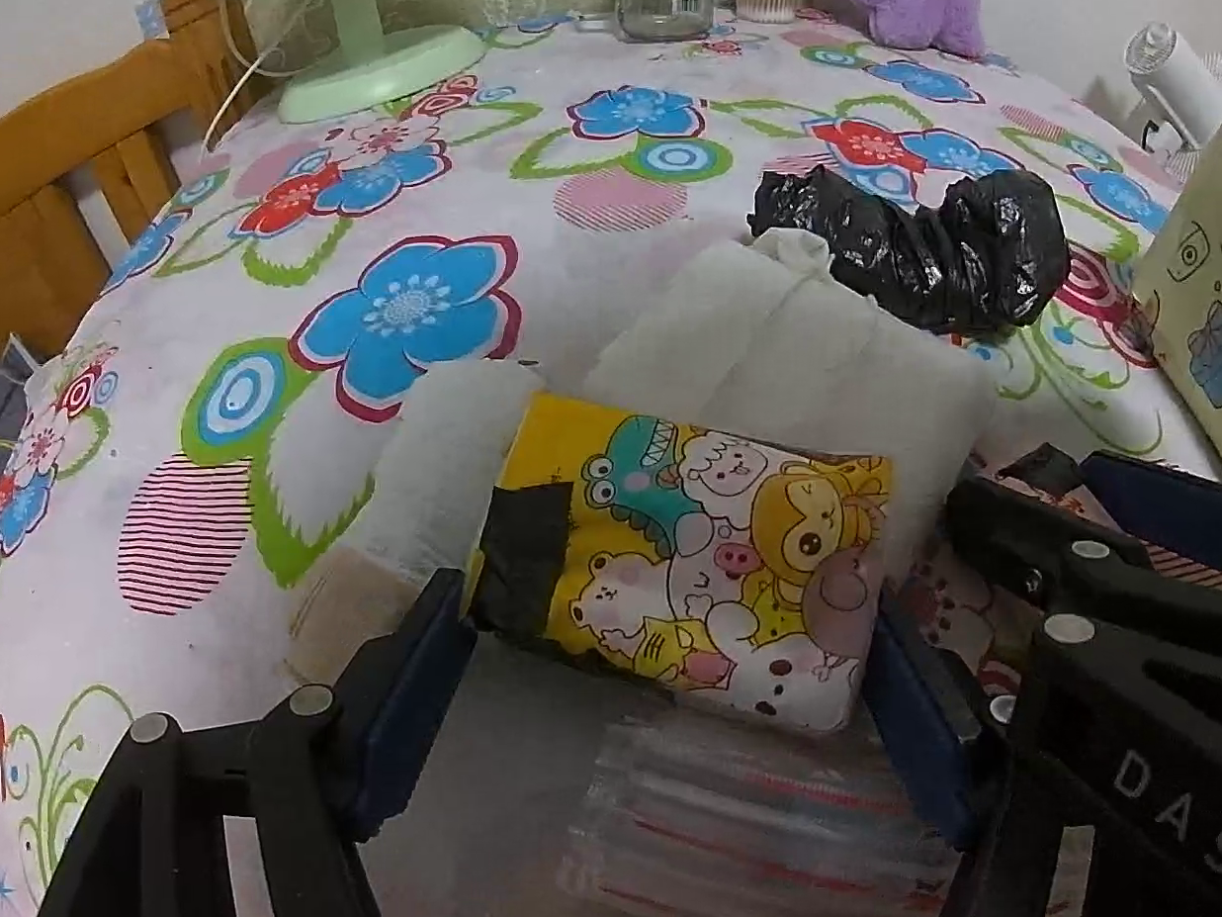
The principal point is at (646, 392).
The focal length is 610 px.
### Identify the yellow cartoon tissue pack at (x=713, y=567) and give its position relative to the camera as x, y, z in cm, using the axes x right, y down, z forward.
0.9, 2.4, 9.9

